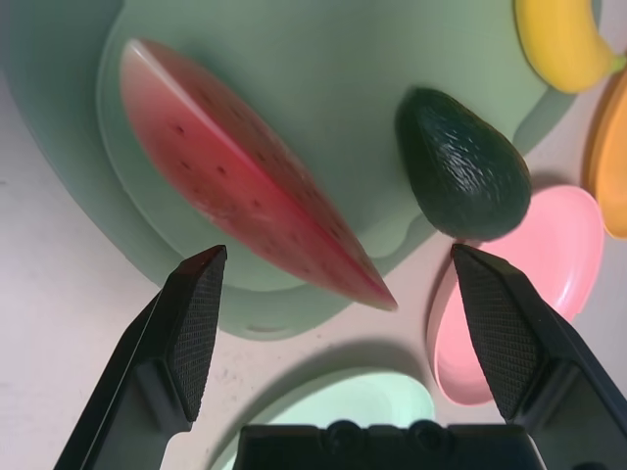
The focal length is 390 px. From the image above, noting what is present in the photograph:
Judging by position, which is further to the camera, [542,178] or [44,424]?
[542,178]

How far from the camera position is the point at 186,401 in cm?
8.9

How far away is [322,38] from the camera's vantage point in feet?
0.549

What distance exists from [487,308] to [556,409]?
2.9 cm

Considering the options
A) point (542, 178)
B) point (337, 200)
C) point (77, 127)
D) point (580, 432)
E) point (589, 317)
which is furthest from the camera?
point (589, 317)

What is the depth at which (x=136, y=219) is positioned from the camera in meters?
0.163

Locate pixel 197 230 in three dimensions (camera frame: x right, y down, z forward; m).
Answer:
(-0.050, -0.002, 0.175)

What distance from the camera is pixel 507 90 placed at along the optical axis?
0.232 m

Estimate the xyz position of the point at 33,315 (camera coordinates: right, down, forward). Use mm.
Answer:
(-112, 33, 156)

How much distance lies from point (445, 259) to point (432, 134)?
10.2 centimetres

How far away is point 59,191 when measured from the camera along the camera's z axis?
14.5 cm

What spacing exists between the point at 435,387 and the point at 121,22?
0.302 m

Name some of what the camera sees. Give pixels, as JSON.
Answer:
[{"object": "watermelon", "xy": [246, 215]}]

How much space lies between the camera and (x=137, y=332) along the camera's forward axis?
86 millimetres

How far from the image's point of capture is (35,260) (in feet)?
0.490

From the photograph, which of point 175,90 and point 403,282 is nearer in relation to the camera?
point 175,90

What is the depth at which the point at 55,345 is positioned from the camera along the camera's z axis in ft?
0.537
